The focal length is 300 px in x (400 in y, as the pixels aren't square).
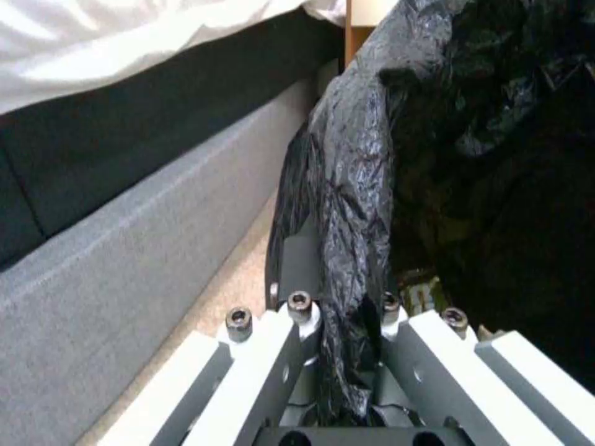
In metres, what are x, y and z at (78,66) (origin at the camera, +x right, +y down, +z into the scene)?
(-0.208, -0.113, 0.285)

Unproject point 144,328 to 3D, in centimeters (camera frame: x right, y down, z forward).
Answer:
(-21.6, 10.8, 42.5)

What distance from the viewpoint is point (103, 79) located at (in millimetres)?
312

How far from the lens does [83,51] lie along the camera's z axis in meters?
0.282

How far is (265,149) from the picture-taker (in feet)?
2.240

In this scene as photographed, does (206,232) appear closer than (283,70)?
Yes

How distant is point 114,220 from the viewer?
372mm

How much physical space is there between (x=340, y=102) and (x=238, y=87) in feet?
1.544

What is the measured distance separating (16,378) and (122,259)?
0.423 ft

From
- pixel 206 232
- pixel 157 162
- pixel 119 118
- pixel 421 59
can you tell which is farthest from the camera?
pixel 206 232

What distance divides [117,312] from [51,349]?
7.1 cm

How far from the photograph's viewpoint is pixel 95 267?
353 millimetres

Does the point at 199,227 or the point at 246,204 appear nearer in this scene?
the point at 199,227

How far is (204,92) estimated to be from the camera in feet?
1.572

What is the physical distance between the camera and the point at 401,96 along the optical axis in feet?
0.428

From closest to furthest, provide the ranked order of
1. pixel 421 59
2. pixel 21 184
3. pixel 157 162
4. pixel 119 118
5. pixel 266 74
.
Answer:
1. pixel 421 59
2. pixel 21 184
3. pixel 119 118
4. pixel 157 162
5. pixel 266 74

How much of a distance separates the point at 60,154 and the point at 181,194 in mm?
160

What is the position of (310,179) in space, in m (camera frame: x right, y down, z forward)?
(0.005, -0.016, 0.139)

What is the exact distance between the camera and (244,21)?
0.465 m

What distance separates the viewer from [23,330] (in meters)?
0.303

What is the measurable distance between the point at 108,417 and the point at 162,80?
0.338 meters

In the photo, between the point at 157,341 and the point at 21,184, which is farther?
the point at 157,341

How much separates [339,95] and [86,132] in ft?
1.067
